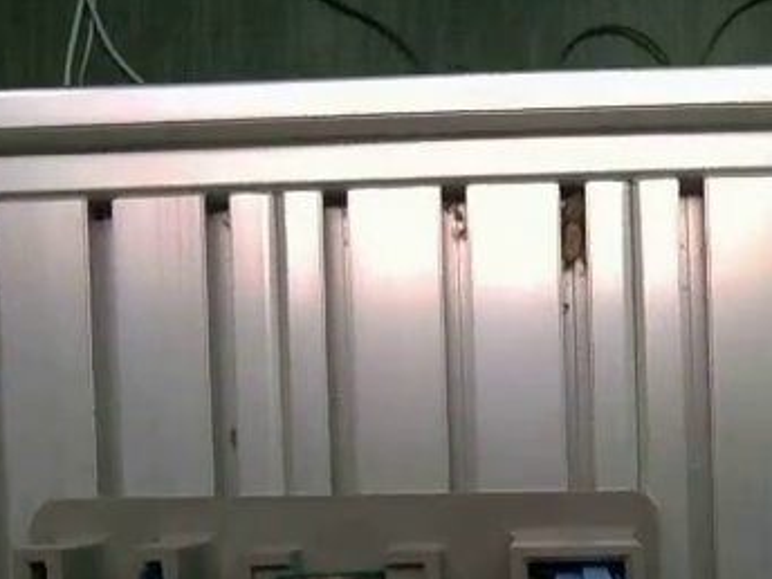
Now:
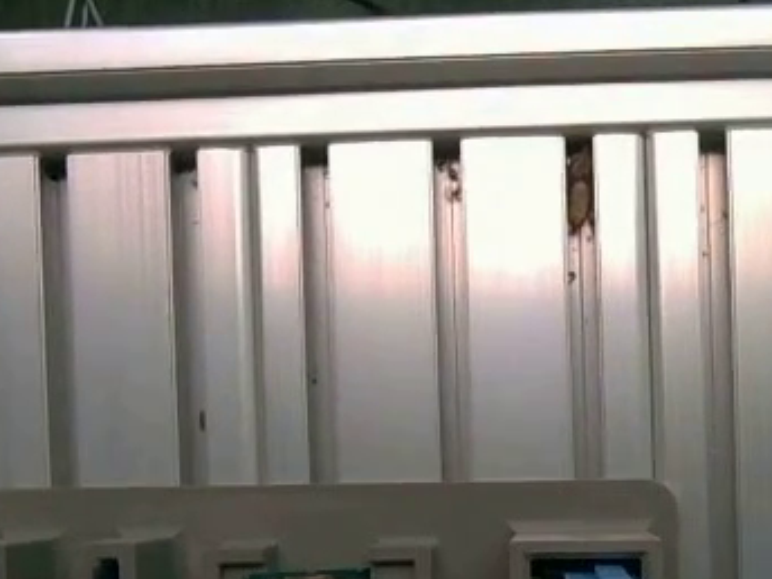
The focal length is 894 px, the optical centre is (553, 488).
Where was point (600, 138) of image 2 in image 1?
[591, 184]
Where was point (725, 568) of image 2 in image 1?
[703, 570]
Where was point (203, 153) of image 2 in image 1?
[234, 198]
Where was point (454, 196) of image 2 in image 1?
[460, 235]
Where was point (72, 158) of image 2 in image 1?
[117, 202]
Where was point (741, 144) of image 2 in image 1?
[717, 190]
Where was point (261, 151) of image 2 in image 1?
[287, 196]
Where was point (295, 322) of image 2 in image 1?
[318, 349]
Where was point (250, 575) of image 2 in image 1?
[277, 576]
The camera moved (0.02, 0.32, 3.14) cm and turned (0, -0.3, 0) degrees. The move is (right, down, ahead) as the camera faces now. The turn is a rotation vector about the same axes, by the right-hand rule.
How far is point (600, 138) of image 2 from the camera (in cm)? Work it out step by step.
Same point in image 1: (591, 184)
Lens distortion: small
Corrected for the turn = (591, 184) rotated by (0, 0.3, 0) degrees = (596, 184)
Disparity in y = 184 - 138 = 46 px
Pixels from centre = 184 - 488 = -304 px
Depth = (focal length * move down - pixels from centre * move ahead) / disparity = (894 * 0.32 - (-304) * 3.14) / 46 = (286.08 - (-954.56)) / 46 = 1240.64 / 46 = 27.0 cm
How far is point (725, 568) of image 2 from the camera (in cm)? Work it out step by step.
Same point in image 1: (703, 570)
Lens distortion: small
Corrected for the turn = (703, 570) rotated by (0, 0.3, 0) degrees = (708, 570)
Disparity in x = 708 - 725 = -17 px
Pixels from centre = 708 - 553 = 155 px
Depth = (focal length * move right - pixels from centre * move ahead) / disparity = (894 * 0.02 - 155 * 3.14) / (-17) = (17.88 - 486.7) / (-17) = -468.82 / (-17) = 27.6 cm
